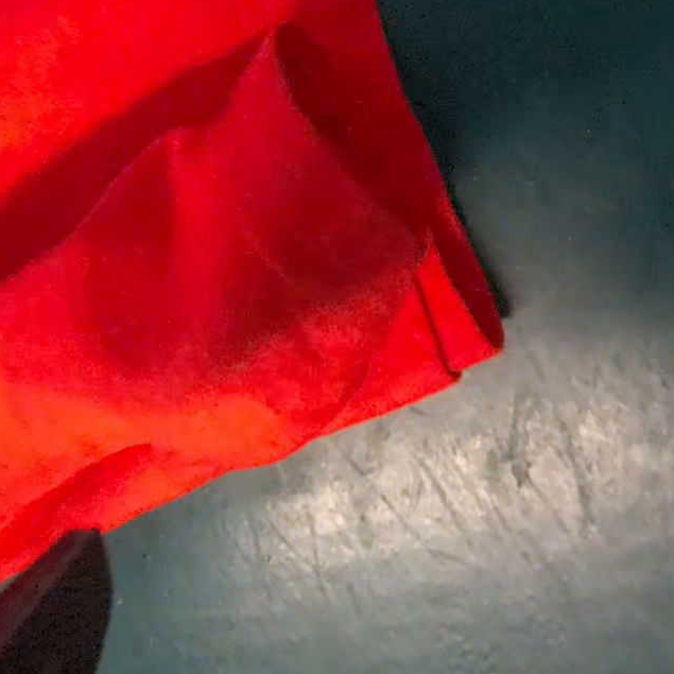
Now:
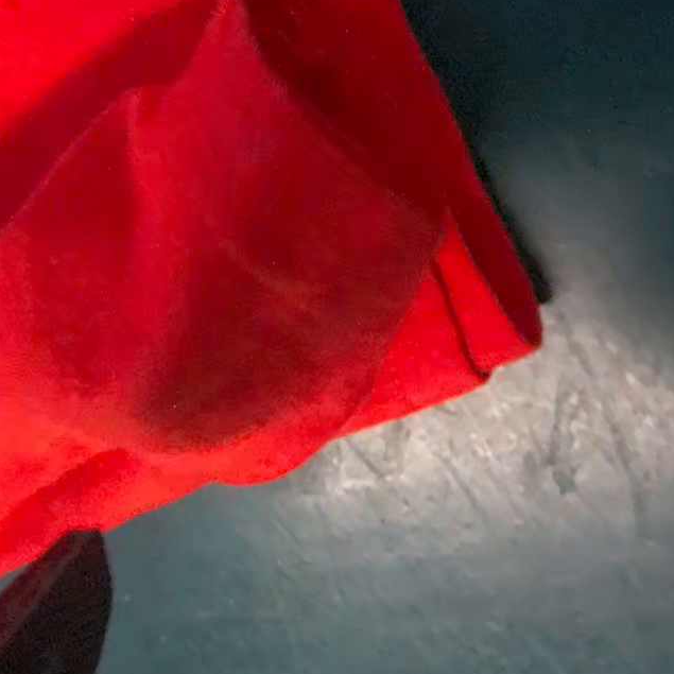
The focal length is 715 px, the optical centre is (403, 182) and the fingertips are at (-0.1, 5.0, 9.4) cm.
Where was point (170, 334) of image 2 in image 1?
[206, 326]
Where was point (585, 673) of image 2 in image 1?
[537, 654]
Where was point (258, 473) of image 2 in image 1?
[263, 457]
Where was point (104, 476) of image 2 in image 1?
[115, 474]
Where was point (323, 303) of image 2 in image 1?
[333, 302]
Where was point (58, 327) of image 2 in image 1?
[108, 320]
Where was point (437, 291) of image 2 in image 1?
[418, 301]
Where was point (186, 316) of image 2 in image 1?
[221, 310]
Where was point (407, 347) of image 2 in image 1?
[392, 349]
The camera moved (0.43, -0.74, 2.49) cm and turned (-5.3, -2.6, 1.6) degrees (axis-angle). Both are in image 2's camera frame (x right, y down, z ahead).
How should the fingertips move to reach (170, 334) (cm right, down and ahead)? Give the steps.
Match in image 1: (206, 326)
Lens distortion: small
Without the rotation = (206, 326) rotated by (5.3, 2.6, -1.6) degrees = (246, 262)
Parallax in x = 246 - 170 = 76 px
Pixels from centre = 246 - 403 = -157 px
Depth = (focal length * move right - pixels from centre * move ahead) / parallax = (715 * 0.43 - (-157) * 2.49) / 76 = (307.45 - (-390.93)) / 76 = 698.38 / 76 = 9.2 cm
Right of the camera: about -3.0 cm
Down from the camera: about 1.8 cm
Offset = (right, down, depth) - fingertips = (-3.0, 1.8, 9.2) - (-0.1, 5.0, 9.4) = (-2.9, -3.2, -0.2) cm
Would the fingertips close on that exact spot? no
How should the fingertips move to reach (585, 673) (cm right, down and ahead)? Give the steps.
Match in image 1: (537, 654)
Lens distortion: small
Without the rotation = (537, 654) rotated by (5.3, 2.6, -1.6) degrees = (574, 564)
Parallax in y = 564 - 673 = -109 px
Pixels from centre = 564 - 182 = 382 px
Depth = (focal length * move down - pixels from centre * move ahead) / parallax = (715 * (-0.74) - 382 * 2.49) / (-109) = (-529.1 - 951.18) / (-109) = -1480.28 / (-109) = 13.6 cm
Right of the camera: about 3.5 cm
Down from the camera: about 8.8 cm
Offset = (right, down, depth) - fingertips = (3.5, 8.8, 13.6) - (-0.1, 5.0, 9.4) = (3.6, 3.8, 4.2) cm
Would the fingertips close on that exact spot? no
